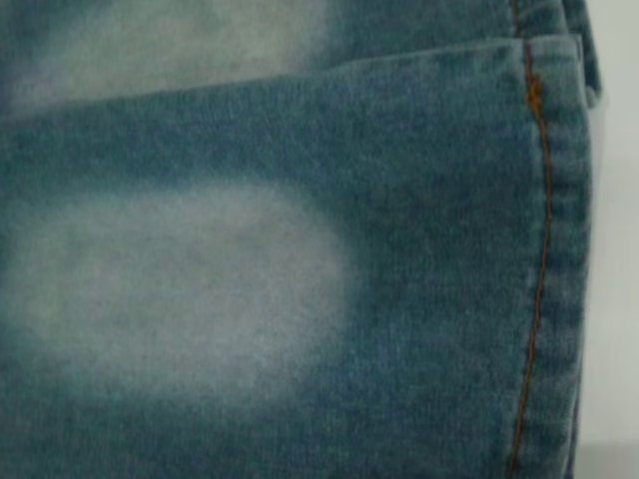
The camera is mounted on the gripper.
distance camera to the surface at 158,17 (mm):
290
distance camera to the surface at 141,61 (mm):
287
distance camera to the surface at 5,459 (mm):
263
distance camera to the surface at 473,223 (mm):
203
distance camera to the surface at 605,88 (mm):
204
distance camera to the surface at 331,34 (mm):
250
